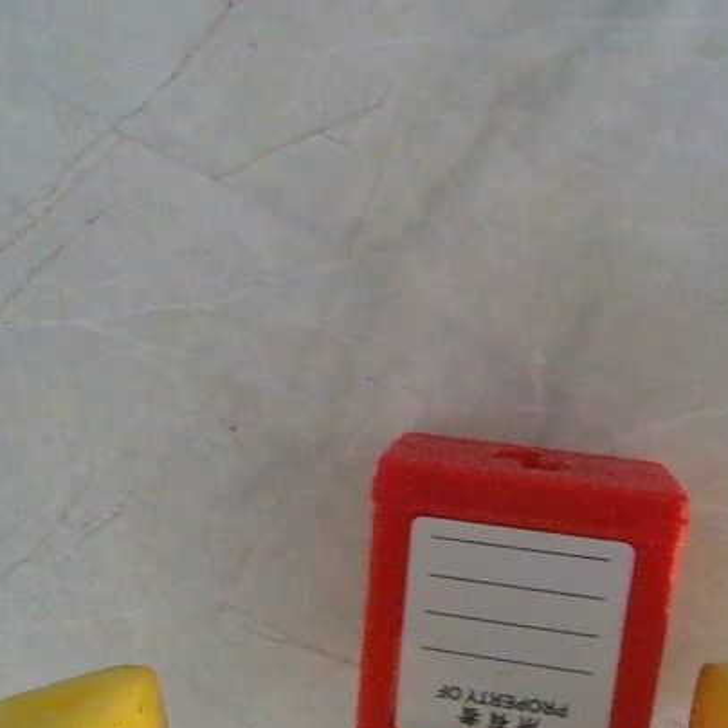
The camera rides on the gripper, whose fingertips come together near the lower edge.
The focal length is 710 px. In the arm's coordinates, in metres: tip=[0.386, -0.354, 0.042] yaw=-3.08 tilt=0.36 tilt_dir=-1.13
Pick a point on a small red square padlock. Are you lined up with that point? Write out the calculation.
Small red square padlock: pixel (519, 622)
Where the gripper would land: (426, 702)
Error right in the image ≈ 0.012 m
Error up in the image ≈ 0.012 m
Image right, in the arm's axes = (cos(yaw), sin(yaw)) = (cos(-3.08), sin(-3.08)) = (-0.998, -0.062)
Image up, in the arm's axes = (-sin(yaw), cos(yaw)) = (0.062, -0.998)
Move = error right · image right + error up · image up = 0.012 · (-0.998, -0.062) + 0.012 · (0.062, -0.998) = (-0.011, -0.013) m
Target = tip + move = (0.386, -0.354) + (-0.011, -0.013) = (0.375, -0.367) m
Length of the move = √((-0.011)² + (-0.013)²) = 0.017 m
Lined up (within 0.02 m)? 0.017 < 0.02, so yes
